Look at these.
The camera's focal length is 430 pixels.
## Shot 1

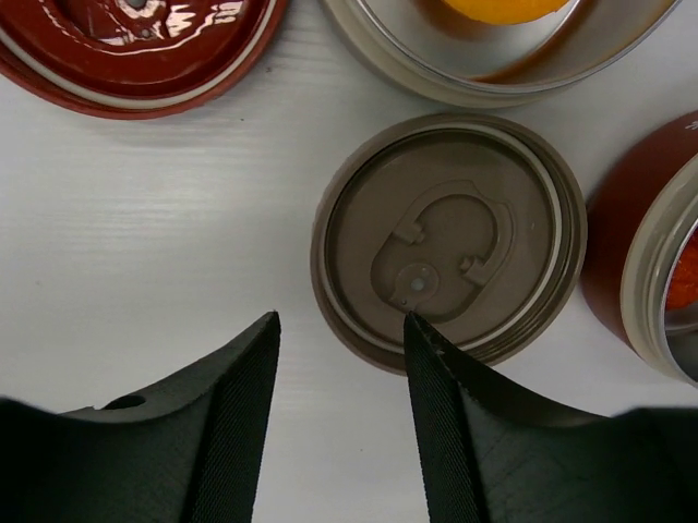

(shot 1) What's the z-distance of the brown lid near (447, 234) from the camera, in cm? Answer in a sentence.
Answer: Relative to the camera, the brown lid near (447, 234) sits at a depth of 19cm.
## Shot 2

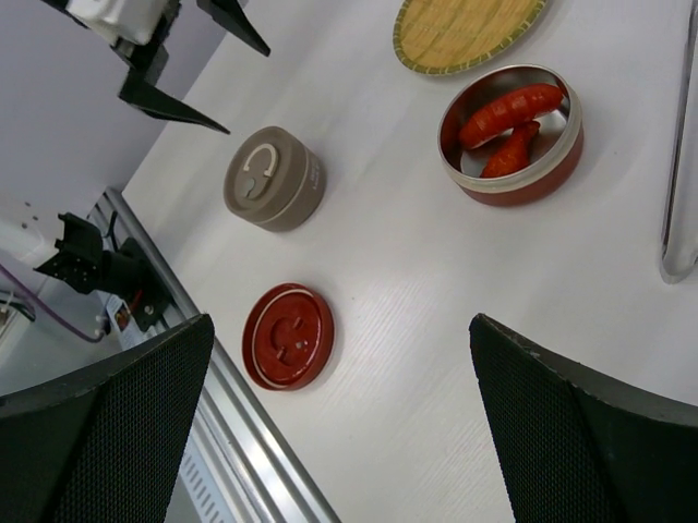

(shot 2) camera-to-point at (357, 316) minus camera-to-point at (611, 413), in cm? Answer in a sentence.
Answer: The extra depth of the point at (357, 316) over the point at (611, 413) is 36cm.
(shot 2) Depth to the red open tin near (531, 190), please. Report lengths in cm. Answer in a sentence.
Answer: The range from the camera to the red open tin near (531, 190) is 35cm.
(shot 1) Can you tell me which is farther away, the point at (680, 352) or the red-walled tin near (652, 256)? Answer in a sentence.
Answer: Between the point at (680, 352) and the red-walled tin near (652, 256), the one lying at greater depth is the point at (680, 352).
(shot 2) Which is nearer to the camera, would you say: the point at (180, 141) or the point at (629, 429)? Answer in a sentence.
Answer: The point at (180, 141) and the point at (629, 429) differ in depth, and the closer of them is the point at (629, 429).
